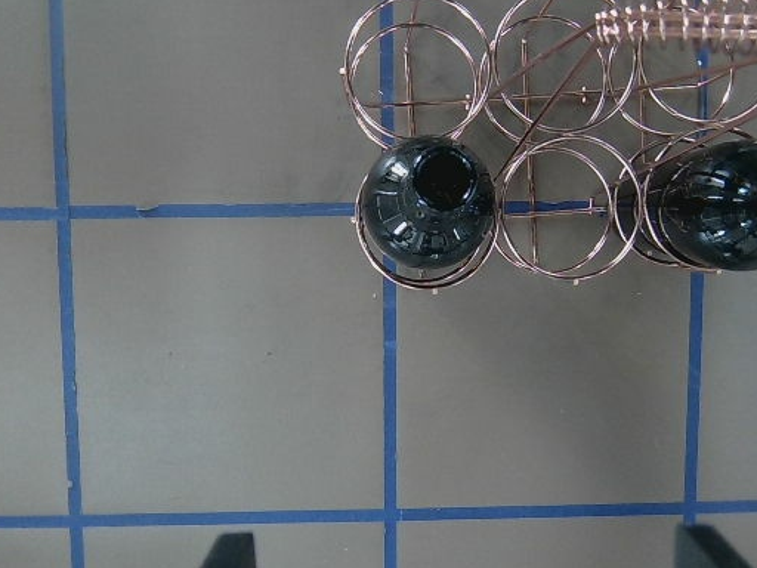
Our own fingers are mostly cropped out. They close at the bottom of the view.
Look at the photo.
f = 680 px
> What's the distance between the gripper's fingertips and the bottle @ (x=428, y=194)? A rough figure will do.
Looks like 0.14 m.
